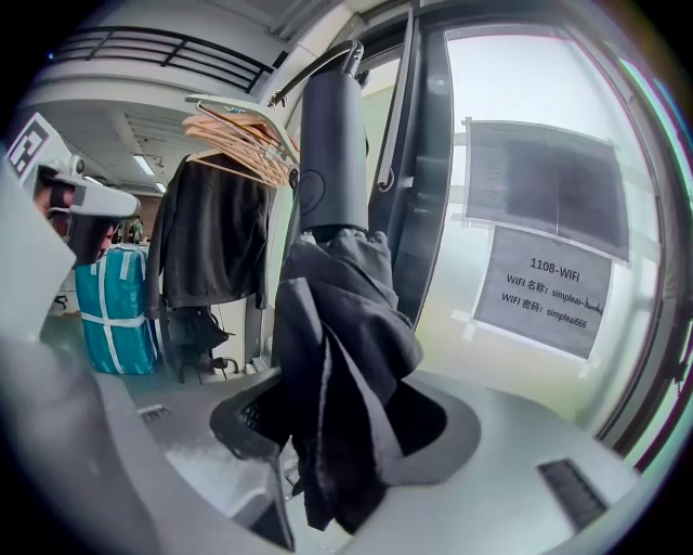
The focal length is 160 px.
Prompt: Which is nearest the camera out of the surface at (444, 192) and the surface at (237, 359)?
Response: The surface at (444, 192)

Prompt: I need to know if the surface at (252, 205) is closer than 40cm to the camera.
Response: No

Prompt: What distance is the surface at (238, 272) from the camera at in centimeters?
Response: 72cm

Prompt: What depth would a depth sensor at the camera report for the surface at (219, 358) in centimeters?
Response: 89cm

